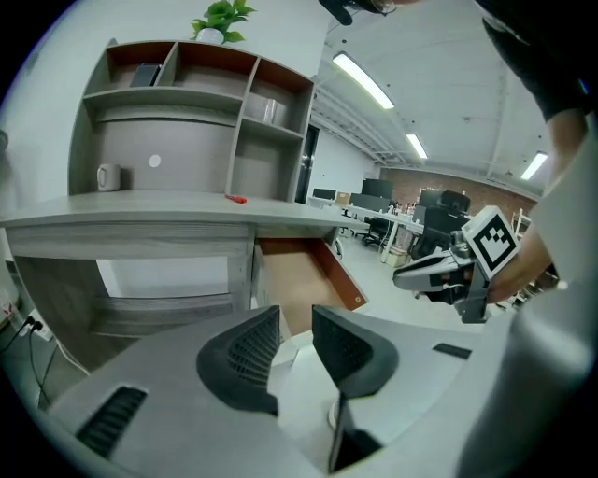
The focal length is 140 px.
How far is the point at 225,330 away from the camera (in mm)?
67

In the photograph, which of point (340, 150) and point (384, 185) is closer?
point (384, 185)

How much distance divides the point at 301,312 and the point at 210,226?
0.710ft

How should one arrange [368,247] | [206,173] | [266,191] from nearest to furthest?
[206,173], [266,191], [368,247]

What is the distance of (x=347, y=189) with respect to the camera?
4.250 m

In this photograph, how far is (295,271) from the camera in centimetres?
31.7

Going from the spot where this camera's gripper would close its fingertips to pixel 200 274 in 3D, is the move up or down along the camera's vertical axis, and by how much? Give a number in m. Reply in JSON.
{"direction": "down", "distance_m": 0.096}

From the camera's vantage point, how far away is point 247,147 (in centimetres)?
50.0

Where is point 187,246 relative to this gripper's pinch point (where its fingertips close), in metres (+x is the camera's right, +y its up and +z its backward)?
(-0.180, 0.044, -0.074)

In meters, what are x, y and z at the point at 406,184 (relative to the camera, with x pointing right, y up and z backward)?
(3.679, 1.890, -3.929)

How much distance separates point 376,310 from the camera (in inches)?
42.65

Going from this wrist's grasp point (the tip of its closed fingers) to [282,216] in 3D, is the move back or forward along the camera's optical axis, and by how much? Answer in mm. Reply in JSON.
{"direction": "forward", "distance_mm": 99}

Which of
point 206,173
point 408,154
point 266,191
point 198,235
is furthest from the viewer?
point 408,154

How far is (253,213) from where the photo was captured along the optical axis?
0.621 feet

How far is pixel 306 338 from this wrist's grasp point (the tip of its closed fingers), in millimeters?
63

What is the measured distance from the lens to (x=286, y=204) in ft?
1.437

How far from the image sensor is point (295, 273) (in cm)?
31.3

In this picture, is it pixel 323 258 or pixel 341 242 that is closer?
pixel 323 258

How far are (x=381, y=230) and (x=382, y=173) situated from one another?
11.117ft

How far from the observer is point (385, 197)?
6.920ft

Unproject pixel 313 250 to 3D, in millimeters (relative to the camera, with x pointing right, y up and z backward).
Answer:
(40, -30, -382)

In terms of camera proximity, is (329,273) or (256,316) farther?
(329,273)

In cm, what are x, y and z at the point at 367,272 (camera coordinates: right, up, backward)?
(93.0, -44.1, -176.8)

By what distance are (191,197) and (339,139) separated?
449.4 cm

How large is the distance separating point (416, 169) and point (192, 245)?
5.747 m

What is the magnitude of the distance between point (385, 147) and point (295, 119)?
4.304 meters

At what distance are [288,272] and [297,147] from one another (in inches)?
19.60
